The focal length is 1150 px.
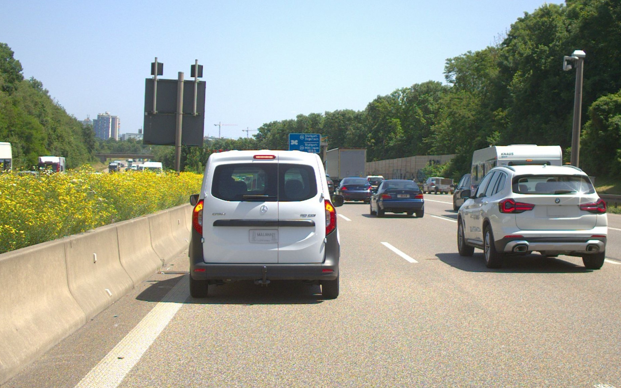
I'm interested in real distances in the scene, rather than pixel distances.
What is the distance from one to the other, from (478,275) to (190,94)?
18.6 m

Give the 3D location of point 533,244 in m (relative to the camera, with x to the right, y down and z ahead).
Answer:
(3.36, 0.76, 17.41)

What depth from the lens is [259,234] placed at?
1292cm

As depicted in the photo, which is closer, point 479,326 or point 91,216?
point 479,326

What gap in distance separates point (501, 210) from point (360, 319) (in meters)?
6.69

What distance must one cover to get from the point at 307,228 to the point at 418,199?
27.5 metres

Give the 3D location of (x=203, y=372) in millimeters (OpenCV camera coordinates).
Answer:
(-808, 1339, 8720)

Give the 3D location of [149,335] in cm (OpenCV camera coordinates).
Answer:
(-150, 131, 1079)

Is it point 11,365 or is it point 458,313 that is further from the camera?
point 458,313

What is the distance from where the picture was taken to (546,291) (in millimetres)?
15207

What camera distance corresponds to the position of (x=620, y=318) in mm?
12305

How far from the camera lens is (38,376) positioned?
27.7 feet

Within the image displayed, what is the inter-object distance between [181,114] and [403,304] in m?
22.1

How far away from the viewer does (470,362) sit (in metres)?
9.38

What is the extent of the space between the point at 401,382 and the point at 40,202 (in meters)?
4.82

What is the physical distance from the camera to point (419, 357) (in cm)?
963

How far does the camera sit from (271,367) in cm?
903

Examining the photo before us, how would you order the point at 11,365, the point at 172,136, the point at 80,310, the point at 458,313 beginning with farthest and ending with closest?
the point at 172,136, the point at 458,313, the point at 80,310, the point at 11,365

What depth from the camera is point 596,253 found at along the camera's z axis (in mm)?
17645

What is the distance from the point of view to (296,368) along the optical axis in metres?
9.06

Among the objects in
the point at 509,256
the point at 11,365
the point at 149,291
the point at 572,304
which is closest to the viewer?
the point at 11,365

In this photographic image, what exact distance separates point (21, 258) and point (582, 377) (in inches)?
178

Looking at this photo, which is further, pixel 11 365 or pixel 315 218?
pixel 315 218
